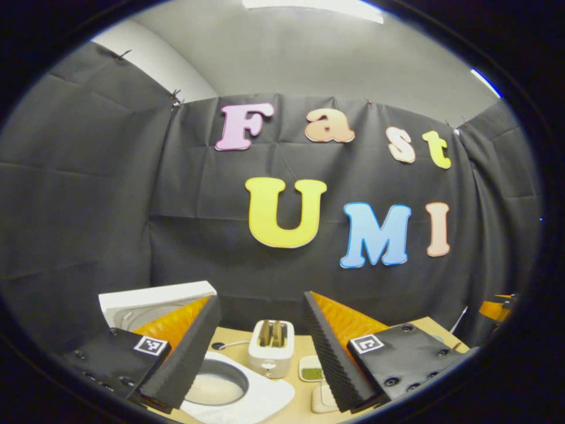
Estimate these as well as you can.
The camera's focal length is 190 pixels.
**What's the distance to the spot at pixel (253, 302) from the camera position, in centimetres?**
The camera is 75.7 centimetres from the spot at pixel (253, 302).

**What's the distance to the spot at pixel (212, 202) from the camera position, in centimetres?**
The camera is 80.4 centimetres from the spot at pixel (212, 202).

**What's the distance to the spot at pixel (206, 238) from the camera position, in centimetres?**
The camera is 78.3 centimetres from the spot at pixel (206, 238).

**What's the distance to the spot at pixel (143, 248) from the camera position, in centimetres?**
The camera is 71.8 centimetres from the spot at pixel (143, 248).

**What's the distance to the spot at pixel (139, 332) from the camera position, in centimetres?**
The camera is 6.1 centimetres from the spot at pixel (139, 332).

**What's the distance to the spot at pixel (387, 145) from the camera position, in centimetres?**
The camera is 82.5 centimetres from the spot at pixel (387, 145).

